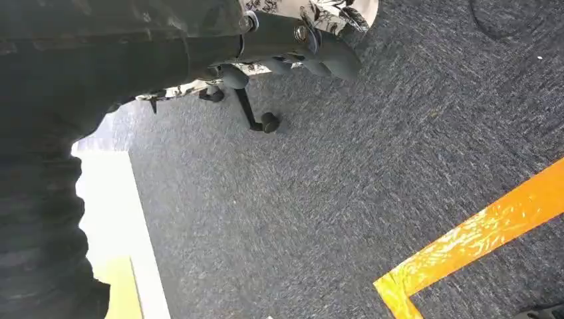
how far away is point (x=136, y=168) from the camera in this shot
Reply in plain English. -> Point (x=136, y=168) appears at a camera distance of 187.5 cm.
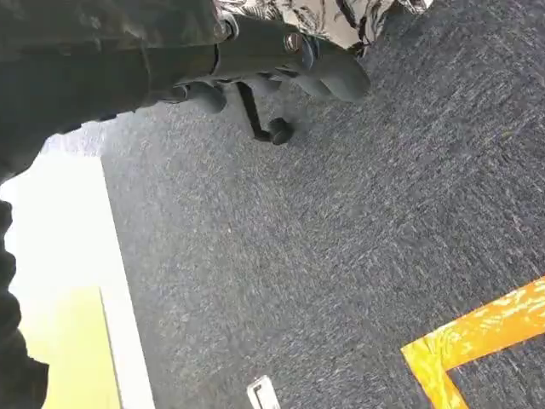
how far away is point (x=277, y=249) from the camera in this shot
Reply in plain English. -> Point (x=277, y=249) appears at a camera distance of 85.9 cm.
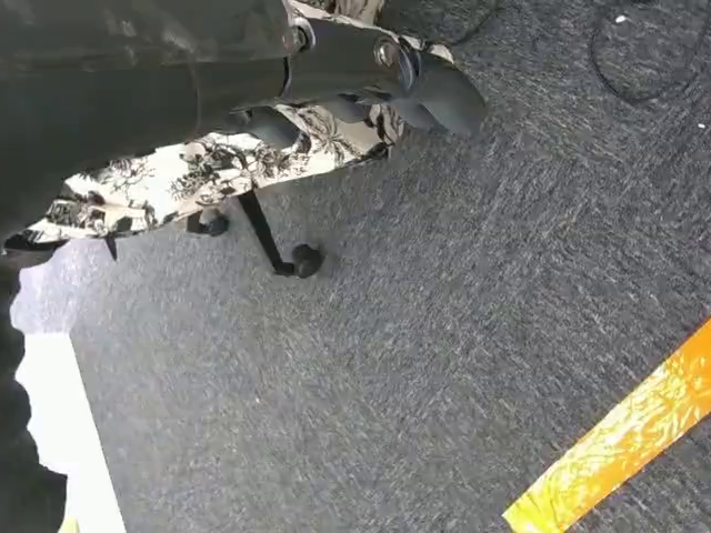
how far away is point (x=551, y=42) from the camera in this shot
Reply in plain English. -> Point (x=551, y=42) appears at a camera distance of 55.5 cm.
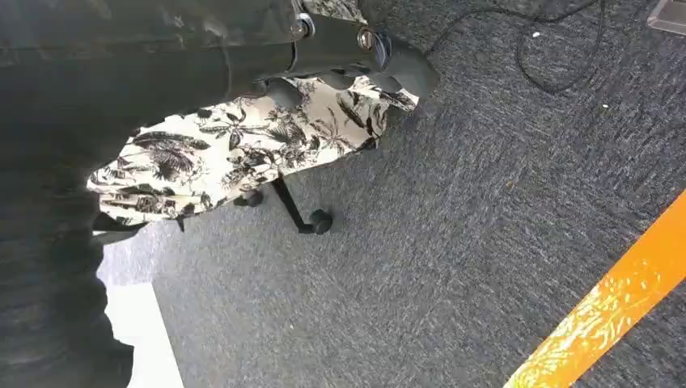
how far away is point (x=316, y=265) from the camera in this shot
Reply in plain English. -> Point (x=316, y=265) appears at a camera distance of 88.6 cm.
